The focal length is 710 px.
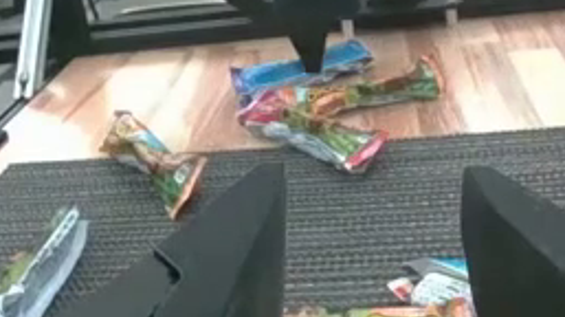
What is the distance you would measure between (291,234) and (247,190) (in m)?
0.34

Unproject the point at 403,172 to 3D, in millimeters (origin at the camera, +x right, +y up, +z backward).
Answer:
(81, -9, -478)

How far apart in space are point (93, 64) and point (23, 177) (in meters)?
0.25

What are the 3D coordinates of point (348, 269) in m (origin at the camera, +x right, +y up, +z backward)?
(0.036, -0.059, -0.396)

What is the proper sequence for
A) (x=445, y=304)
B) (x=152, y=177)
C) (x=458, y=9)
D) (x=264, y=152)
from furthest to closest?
(x=458, y=9) > (x=264, y=152) > (x=152, y=177) > (x=445, y=304)

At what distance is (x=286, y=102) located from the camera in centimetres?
55.0

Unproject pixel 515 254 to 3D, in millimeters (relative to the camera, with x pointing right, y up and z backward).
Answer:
(28, -11, -86)

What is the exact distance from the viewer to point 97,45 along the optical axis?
2.643ft

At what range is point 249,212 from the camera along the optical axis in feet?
0.29

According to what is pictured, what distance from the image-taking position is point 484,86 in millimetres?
580

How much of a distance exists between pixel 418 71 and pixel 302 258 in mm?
234

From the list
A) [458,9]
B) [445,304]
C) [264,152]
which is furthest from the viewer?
[458,9]

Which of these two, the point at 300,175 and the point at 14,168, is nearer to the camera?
the point at 300,175

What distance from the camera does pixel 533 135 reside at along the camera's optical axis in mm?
495

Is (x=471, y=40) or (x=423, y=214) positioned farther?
(x=471, y=40)

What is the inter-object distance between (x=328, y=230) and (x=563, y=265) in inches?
14.08

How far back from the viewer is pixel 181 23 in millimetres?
806

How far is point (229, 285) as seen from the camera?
0.233 feet

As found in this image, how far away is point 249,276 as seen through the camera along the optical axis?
0.08 metres

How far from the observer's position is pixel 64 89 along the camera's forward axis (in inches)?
28.54

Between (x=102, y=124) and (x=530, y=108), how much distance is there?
0.36 m

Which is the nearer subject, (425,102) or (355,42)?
(425,102)

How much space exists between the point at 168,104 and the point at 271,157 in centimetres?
16.3
